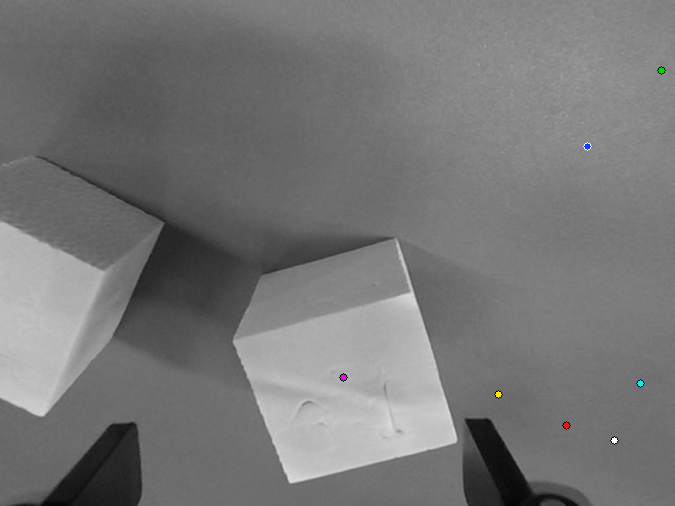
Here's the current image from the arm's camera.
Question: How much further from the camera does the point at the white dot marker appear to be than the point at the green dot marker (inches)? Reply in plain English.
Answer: 2.1 in more distance.

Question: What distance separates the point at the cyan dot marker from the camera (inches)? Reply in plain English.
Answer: 9.8 in.

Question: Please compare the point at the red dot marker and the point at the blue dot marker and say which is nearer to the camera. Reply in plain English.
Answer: The nearer one is the point at the blue dot marker.

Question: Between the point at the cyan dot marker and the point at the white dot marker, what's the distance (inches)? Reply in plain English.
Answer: roughly 1.2 in

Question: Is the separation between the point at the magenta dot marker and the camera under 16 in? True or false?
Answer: True

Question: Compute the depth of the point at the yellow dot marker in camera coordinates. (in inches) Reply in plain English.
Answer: Depth: 10.0 in.

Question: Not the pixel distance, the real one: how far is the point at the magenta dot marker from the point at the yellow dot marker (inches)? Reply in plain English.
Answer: It comes to 4.0 in.

